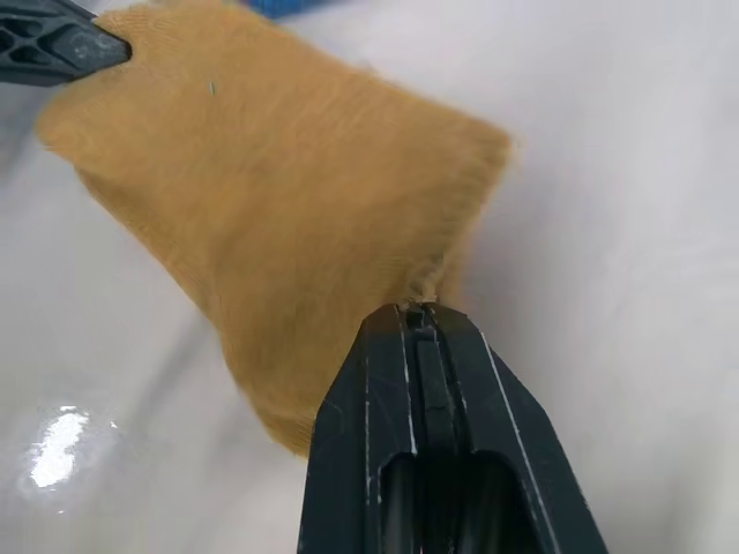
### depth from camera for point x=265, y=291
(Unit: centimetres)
Approximately 11.9 cm.

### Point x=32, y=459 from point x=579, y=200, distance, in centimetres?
Approximately 19.1 cm.

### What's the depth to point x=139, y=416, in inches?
Approximately 5.6 in.

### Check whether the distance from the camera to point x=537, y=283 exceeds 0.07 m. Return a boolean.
True

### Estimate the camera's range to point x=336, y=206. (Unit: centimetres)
Approximately 11.9 cm.

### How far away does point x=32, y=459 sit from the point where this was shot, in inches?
Approximately 5.7 in.

